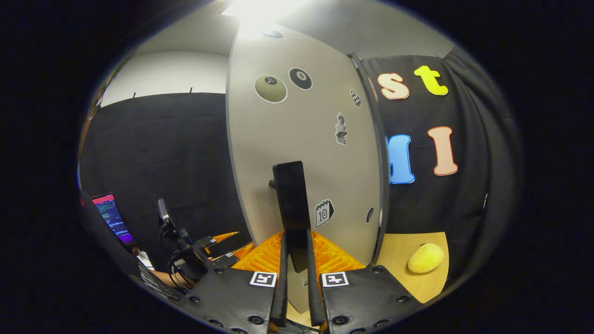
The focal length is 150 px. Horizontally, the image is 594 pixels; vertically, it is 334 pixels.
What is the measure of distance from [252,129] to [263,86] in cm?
6.4

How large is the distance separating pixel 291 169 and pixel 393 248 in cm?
73.4

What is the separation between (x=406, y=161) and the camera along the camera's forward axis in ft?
2.083

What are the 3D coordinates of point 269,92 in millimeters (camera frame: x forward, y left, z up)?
(147, 33, 103)

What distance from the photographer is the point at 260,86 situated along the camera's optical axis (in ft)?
0.457

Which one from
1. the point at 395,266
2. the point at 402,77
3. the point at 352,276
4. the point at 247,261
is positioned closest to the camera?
the point at 352,276

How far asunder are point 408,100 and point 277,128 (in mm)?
873

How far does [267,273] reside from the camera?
0.223 feet

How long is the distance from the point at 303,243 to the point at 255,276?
0.082 m

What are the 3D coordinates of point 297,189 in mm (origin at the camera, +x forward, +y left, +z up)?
(133, 1, -19)

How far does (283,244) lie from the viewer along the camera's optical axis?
0.116 meters

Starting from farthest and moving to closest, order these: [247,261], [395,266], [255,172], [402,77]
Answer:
[402,77] > [395,266] > [255,172] > [247,261]

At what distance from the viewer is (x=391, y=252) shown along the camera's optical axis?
487 millimetres

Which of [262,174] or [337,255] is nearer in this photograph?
[337,255]

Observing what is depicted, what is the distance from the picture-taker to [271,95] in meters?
0.148

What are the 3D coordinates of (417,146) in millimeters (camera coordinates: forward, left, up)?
(593, -630, 143)

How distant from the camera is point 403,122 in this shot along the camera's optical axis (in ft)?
2.055

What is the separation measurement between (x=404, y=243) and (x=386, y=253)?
0.127 metres

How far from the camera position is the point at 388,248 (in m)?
0.528

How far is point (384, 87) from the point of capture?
647 millimetres

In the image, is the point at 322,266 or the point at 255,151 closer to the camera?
the point at 322,266

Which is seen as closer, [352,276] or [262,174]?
[352,276]

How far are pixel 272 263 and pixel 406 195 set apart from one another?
83.0cm
